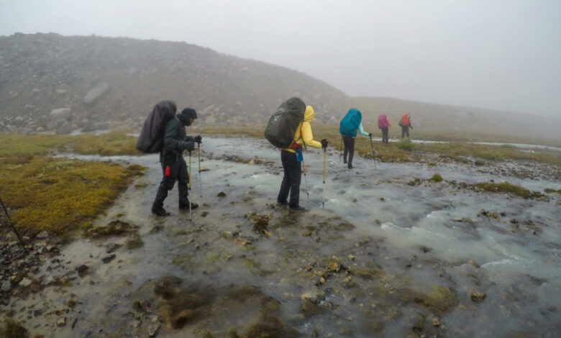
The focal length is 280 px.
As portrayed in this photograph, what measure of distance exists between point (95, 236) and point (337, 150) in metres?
19.5

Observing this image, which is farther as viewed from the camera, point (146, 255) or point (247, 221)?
point (247, 221)

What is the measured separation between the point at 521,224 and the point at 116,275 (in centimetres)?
1215

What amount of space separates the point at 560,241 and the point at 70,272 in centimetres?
1325

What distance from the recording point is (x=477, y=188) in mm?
13445

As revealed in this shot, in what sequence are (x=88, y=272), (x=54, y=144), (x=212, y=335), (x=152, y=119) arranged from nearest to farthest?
(x=212, y=335) < (x=88, y=272) < (x=152, y=119) < (x=54, y=144)

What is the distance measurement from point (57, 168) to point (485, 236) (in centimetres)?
1987

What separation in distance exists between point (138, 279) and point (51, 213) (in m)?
5.60

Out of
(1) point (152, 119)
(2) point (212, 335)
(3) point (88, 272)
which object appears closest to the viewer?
(2) point (212, 335)

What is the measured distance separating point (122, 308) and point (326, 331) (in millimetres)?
3785

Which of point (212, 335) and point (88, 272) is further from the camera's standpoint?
point (88, 272)

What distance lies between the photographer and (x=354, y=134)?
53.2 ft

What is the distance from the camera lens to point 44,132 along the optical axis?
40.5m

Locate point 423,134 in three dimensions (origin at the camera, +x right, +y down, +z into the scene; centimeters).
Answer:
(2374, -580, 4681)

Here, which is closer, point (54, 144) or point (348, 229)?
point (348, 229)

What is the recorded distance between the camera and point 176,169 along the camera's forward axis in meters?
9.11

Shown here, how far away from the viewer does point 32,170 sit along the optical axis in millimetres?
15000

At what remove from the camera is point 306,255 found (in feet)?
23.6

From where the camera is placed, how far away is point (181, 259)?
7.00 m

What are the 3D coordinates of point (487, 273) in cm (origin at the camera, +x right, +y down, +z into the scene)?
(485, 245, 658)

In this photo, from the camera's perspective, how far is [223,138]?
33438 mm

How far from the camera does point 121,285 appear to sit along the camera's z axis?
19.6ft

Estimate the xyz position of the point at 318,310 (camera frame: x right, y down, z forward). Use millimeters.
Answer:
(720, 2696, 5371)
